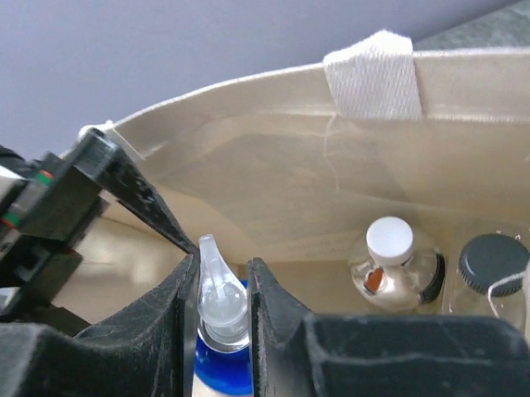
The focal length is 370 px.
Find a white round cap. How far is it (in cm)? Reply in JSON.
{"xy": [388, 238], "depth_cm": 24.8}
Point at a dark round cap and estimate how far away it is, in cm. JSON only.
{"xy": [494, 256], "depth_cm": 20.9}
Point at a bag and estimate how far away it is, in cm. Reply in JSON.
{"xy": [280, 162], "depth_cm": 26.2}
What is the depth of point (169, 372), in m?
0.084
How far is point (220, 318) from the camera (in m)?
0.140
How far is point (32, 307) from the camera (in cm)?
22.5
